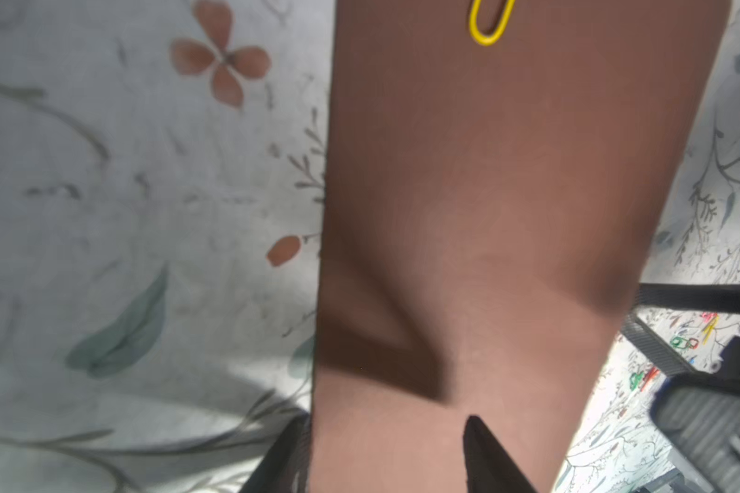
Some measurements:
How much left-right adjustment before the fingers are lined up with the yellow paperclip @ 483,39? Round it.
2 cm right or so.
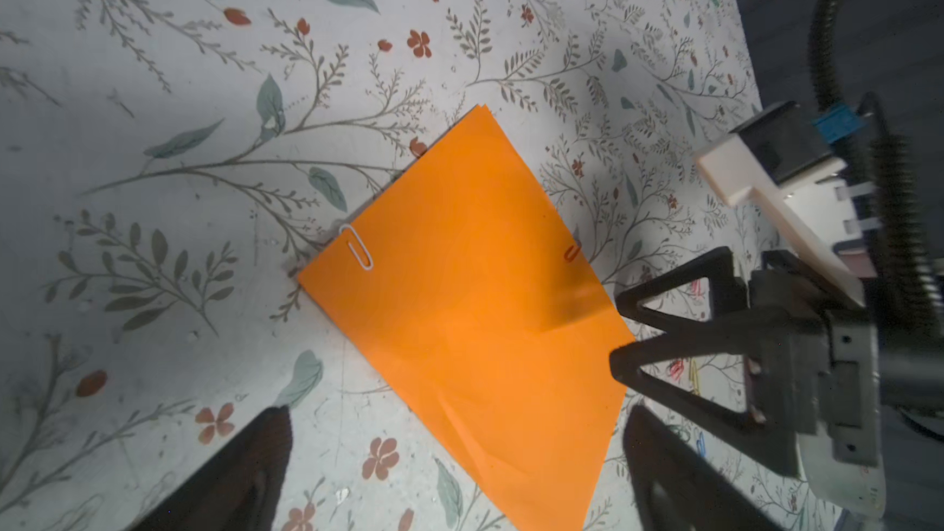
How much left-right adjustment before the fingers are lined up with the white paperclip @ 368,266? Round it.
4 cm left or so.
